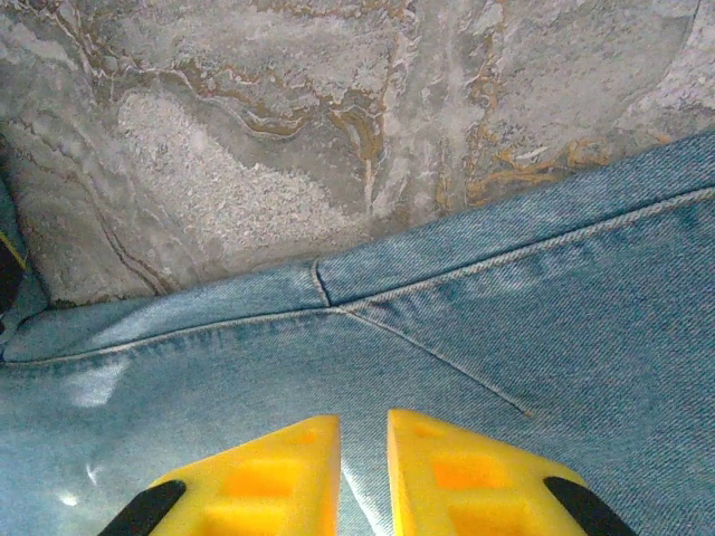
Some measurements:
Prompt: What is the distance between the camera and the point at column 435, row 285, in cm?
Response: 16.8 cm

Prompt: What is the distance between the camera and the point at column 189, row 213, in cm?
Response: 23.1 cm

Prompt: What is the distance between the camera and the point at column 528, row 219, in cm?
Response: 14.9 cm

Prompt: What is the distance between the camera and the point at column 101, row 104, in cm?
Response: 25.1 cm

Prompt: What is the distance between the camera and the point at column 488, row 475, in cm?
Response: 7.1 cm

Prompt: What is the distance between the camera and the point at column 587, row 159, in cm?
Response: 14.4 cm

